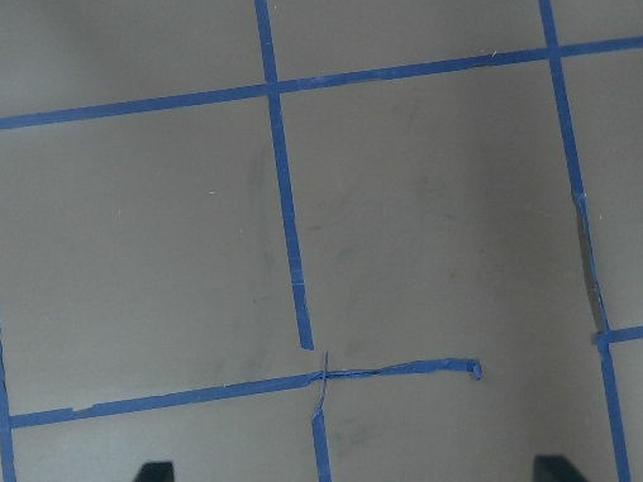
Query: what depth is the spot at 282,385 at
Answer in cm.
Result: About 46.0 cm.
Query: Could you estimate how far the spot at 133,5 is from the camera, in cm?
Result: About 47.9 cm.
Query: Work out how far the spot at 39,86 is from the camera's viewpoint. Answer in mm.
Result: About 470 mm.
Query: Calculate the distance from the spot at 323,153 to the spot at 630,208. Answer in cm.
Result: About 25.4 cm.
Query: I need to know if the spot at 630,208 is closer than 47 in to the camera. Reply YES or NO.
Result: YES.
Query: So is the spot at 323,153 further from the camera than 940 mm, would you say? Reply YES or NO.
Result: NO.
